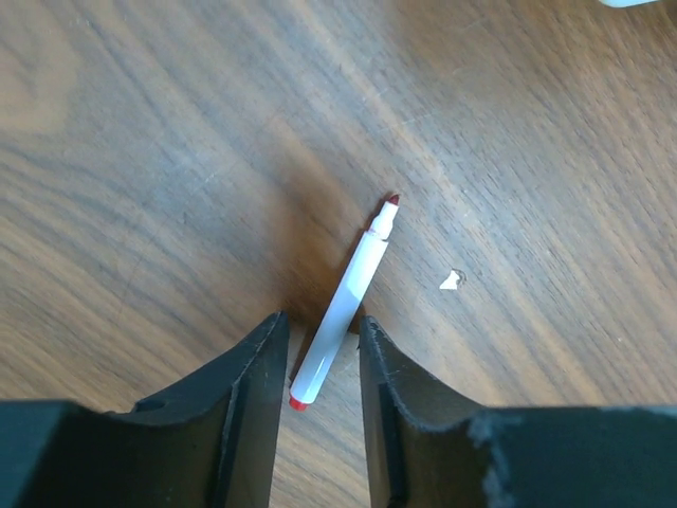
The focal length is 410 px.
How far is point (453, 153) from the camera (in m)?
0.138
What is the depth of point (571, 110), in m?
0.136
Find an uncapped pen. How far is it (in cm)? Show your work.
Location: (349, 302)
Edges: (295, 409), (396, 194)
Size in the image = √((396 − 295)² + (409 − 194)²) = 238 px
Physical size ≈ 8.9 cm
Distance from the camera = focal length × physical size / size in the image = 410 × 8.9 / 238 = 15.3 cm
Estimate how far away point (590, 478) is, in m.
0.033
